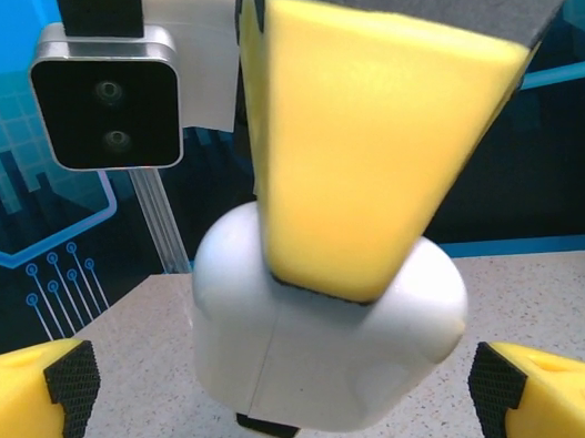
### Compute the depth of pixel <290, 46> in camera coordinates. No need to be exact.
5 cm.

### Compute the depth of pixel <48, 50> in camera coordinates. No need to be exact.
11 cm.

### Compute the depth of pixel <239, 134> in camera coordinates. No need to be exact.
14 cm.

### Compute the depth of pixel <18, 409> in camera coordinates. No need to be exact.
7 cm.

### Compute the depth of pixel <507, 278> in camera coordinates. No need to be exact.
52 cm.

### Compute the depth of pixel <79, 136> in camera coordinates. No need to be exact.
13 cm.

